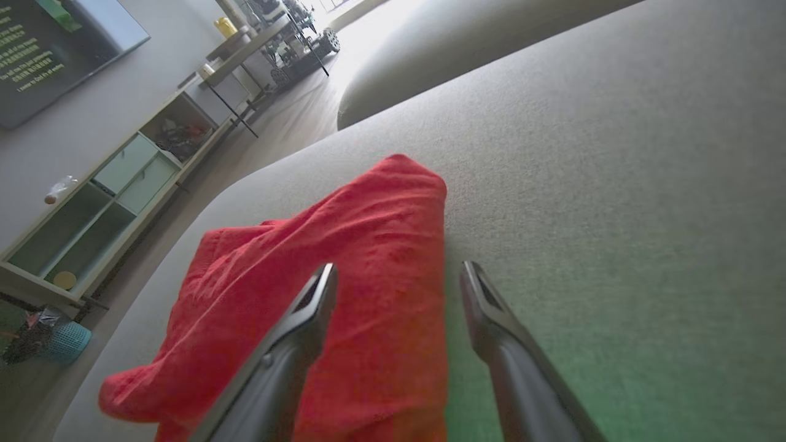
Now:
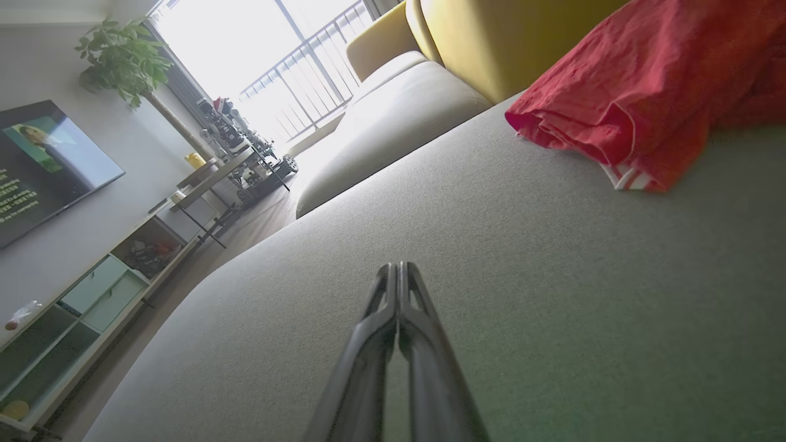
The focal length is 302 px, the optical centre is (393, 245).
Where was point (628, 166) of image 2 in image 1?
out of view
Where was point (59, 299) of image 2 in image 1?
[92, 177]
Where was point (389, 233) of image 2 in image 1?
[572, 233]
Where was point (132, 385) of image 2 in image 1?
[126, 345]
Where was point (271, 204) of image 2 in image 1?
[307, 90]
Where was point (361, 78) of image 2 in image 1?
out of view
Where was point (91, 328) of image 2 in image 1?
[127, 209]
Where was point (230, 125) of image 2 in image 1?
out of view
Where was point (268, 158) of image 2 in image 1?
[306, 31]
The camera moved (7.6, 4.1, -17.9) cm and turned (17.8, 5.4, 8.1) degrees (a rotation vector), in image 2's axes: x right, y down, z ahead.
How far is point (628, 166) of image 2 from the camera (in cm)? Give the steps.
Same point in image 1: out of view, so can't triangulate
Estimated depth: about 20.1 cm
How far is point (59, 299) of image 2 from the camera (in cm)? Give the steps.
Same point in image 1: (92, 177)
Lens distortion: too large to triangulate
Estimated depth: about 161.3 cm
